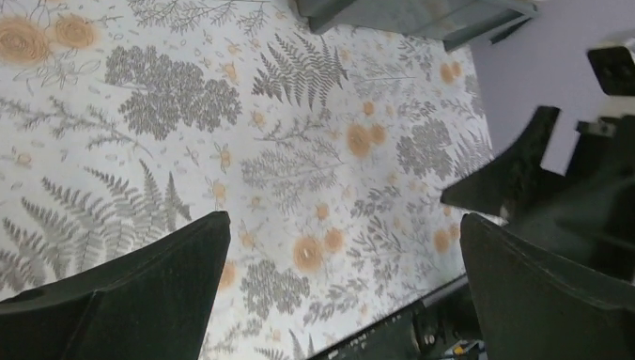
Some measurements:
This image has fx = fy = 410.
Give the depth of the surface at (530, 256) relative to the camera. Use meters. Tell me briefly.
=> The depth of the surface at (530, 256) is 0.097 m.
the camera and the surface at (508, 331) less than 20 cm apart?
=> yep
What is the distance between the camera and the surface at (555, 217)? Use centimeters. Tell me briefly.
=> The surface at (555, 217) sits 22.1 cm from the camera.
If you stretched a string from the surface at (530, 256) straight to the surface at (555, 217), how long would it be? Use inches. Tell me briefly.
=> The surface at (530, 256) and the surface at (555, 217) are 5.9 in apart.
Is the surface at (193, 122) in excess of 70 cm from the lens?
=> nope
